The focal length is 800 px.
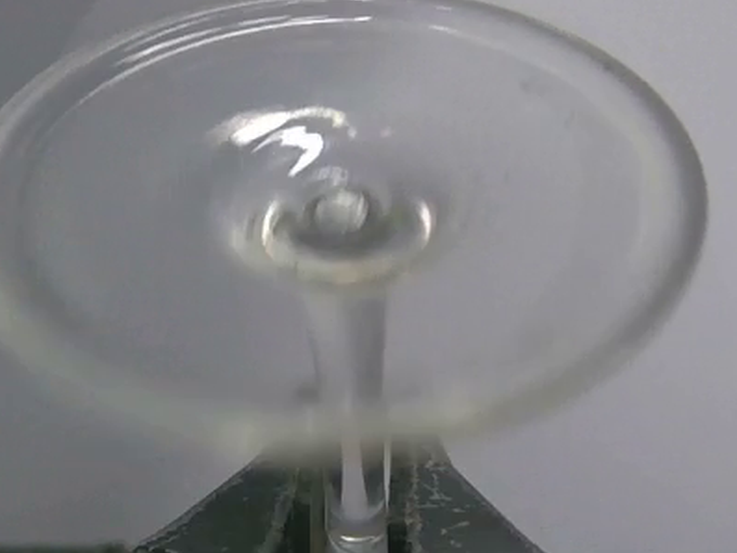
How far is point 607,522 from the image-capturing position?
57.4cm

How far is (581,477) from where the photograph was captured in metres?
0.582

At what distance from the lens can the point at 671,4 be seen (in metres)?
0.604

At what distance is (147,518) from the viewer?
2.230ft

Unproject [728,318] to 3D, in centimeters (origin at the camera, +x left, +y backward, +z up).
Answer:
(-26.2, -56.9, -3.0)

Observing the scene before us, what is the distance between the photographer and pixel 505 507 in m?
0.597

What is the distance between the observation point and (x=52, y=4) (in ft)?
2.364

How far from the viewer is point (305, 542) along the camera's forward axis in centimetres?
8.7

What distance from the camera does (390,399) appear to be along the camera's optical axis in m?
0.084

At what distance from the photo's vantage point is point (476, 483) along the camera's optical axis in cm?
60.5

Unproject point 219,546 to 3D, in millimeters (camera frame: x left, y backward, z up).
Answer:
(15, -82, -28)
